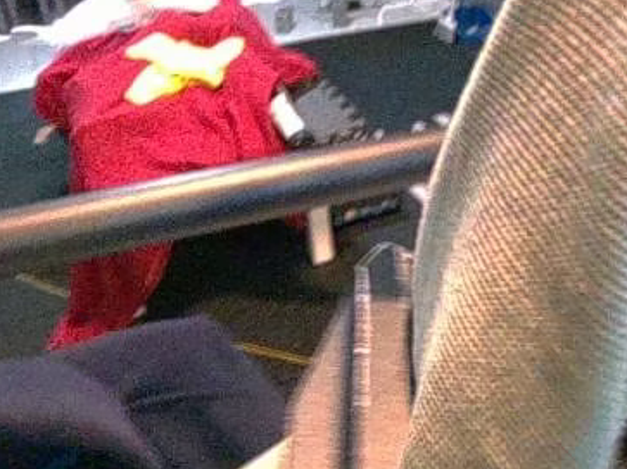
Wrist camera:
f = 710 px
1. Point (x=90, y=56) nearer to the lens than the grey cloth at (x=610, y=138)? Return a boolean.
False
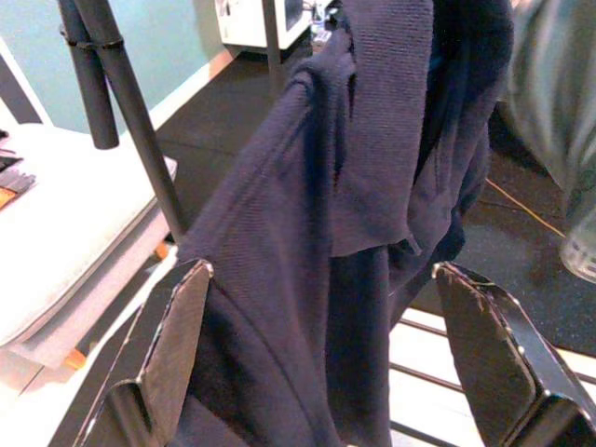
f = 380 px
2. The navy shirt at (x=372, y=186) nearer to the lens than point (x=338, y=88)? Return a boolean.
False
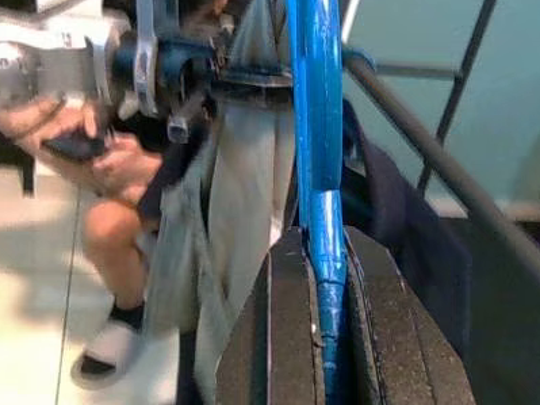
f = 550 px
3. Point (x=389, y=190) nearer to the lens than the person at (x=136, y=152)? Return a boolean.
True
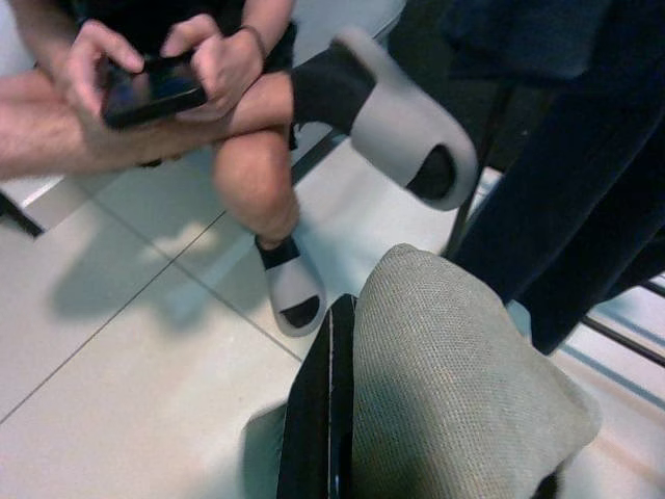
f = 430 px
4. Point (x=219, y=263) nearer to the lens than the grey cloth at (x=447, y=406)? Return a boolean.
False
